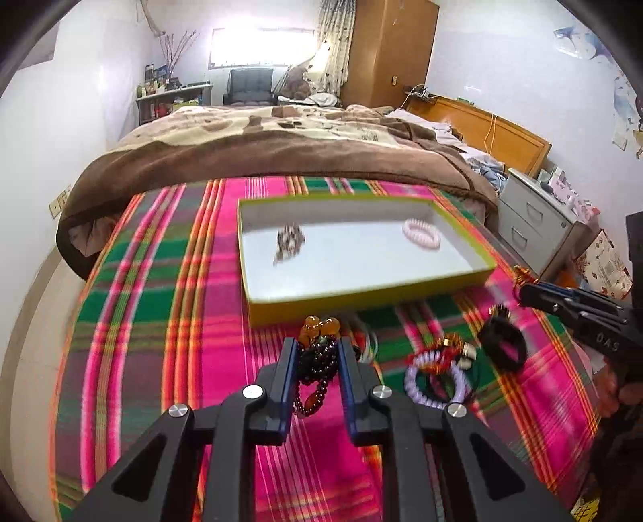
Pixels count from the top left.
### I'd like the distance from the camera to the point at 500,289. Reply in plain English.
The camera is separated from the point at 500,289 by 26.3 centimeters.

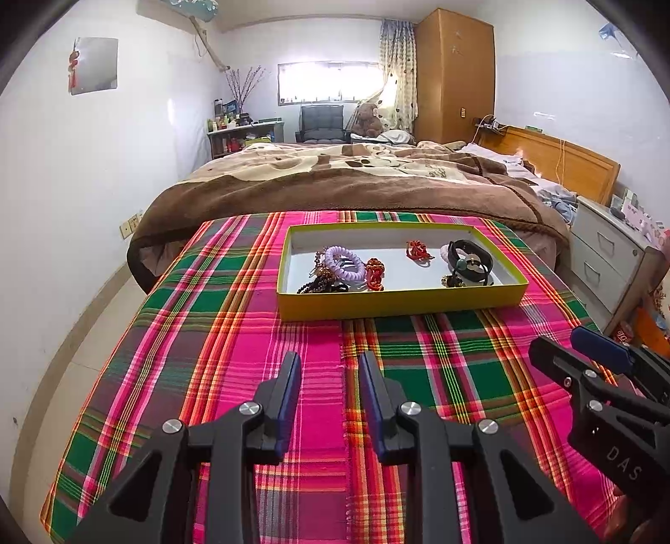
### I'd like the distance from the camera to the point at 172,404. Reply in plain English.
The camera is separated from the point at 172,404 by 15.7 centimeters.

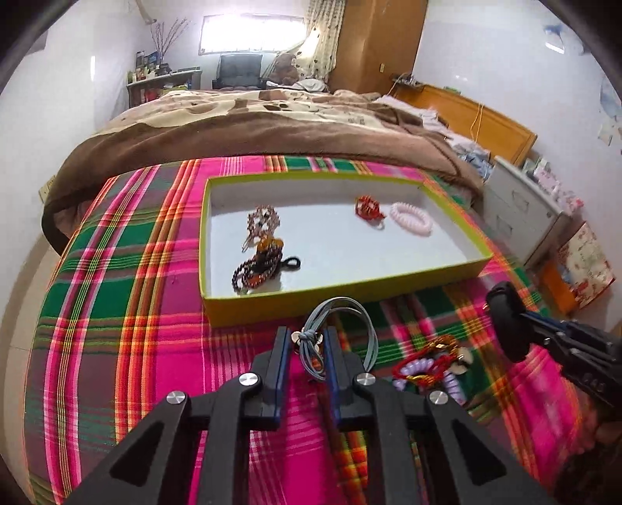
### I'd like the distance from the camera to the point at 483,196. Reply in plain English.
The camera is separated from the point at 483,196 by 85.1 centimeters.

